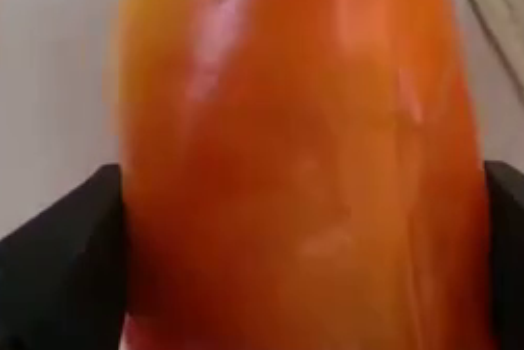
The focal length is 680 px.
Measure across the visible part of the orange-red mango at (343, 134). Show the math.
True span: about 4.8 cm
Endpoints: (121, 141), (477, 130)
Span in pixels = sqrt((477 - 121)^2 + (141 - 130)^2) = 356 px
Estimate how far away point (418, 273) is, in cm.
8.4
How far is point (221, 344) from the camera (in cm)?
8.6
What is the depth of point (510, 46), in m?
0.147
